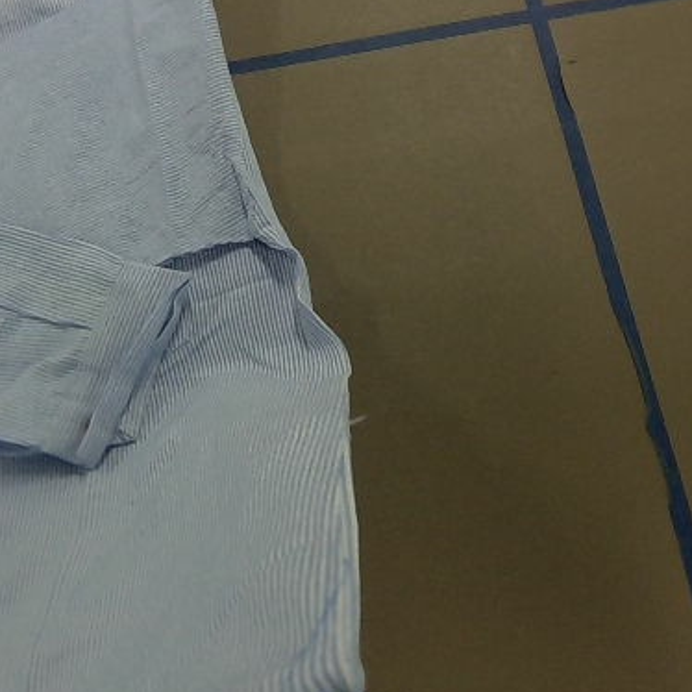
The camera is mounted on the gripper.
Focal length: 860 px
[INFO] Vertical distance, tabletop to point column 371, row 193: 0.0 inches.
